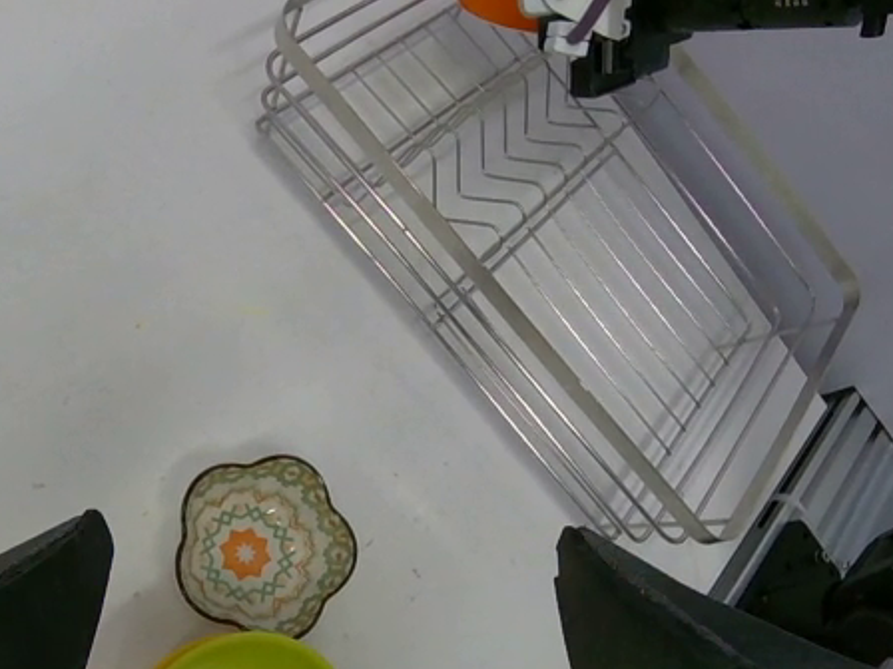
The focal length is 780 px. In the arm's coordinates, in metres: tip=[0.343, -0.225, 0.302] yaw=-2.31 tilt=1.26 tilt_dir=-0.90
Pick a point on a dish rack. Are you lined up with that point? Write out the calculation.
Dish rack: at (449, 321)
Going straight down, the gripper lands at: (97, 651)
Gap right in the picture ≈ 0.208 m
Gap up in the picture ≈ 0.233 m
Picture right, in the arm's axes = (cos(yaw), sin(yaw)) = (cos(-2.31), sin(-2.31)) = (-0.674, -0.739)
Picture up, in the arm's axes = (-sin(yaw), cos(yaw)) = (0.739, -0.674)
Move = gap right × picture right + gap up × picture up = 0.208 × (-0.674, -0.739) + 0.233 × (0.739, -0.674) = (0.032, -0.311) m
Target = tip + move = (0.343, -0.225) + (0.032, -0.311) = (0.375, -0.536) m
Length of the move = √(0.032² + (-0.311)²) = 0.313 m
Lined up (within 0.02 m)? 0.313 ≥ 0.02, so no
